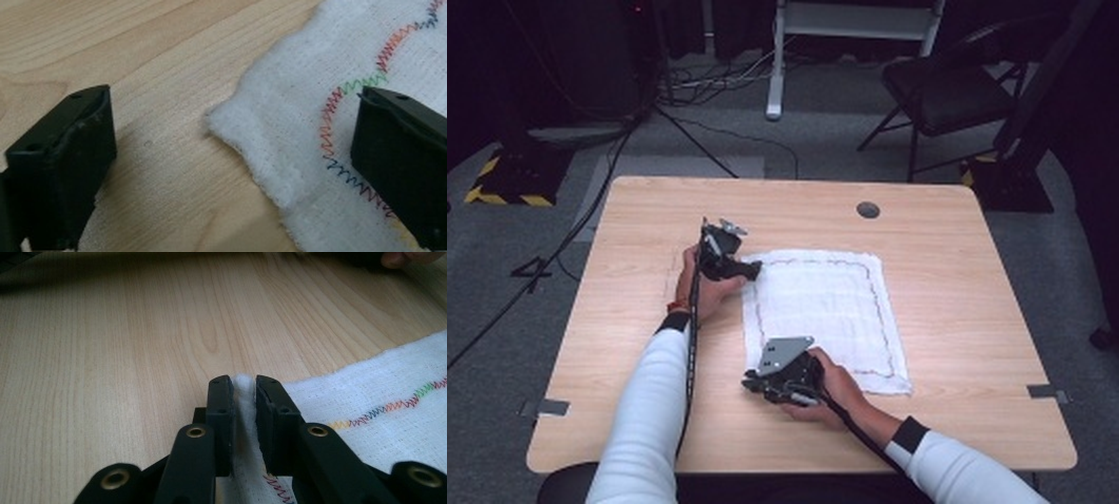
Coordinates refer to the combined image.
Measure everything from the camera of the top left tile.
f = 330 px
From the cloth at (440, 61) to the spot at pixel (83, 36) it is 12.9 cm.
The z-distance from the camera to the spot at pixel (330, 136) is 10.7 cm.
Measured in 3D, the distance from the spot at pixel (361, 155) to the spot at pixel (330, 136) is 1.8 cm.
